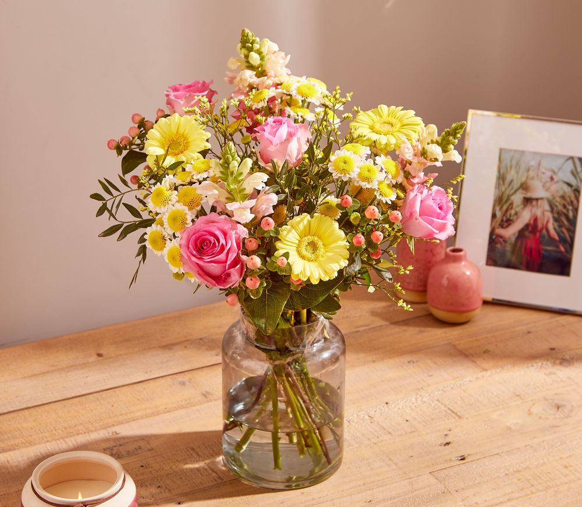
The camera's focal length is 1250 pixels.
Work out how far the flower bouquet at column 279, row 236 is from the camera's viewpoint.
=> 3.9 ft.
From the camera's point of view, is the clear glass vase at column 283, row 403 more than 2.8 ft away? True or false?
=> True.
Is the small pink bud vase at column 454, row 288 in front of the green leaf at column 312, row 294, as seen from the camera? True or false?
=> False.
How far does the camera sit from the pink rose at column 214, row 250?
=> 3.7 ft.
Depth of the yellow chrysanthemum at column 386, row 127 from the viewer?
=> 4.0 ft.
